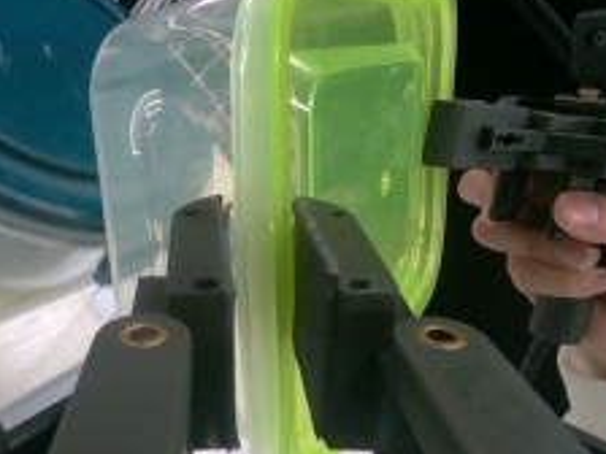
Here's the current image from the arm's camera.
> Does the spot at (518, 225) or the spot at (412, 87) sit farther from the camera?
The spot at (518, 225).
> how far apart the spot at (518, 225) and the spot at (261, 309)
203 millimetres.
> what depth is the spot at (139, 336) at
73 millimetres.
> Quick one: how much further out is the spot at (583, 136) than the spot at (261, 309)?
124 millimetres.
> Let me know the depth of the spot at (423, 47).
213 millimetres.
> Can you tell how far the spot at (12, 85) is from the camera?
190 millimetres.
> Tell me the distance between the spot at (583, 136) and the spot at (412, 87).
65 millimetres.
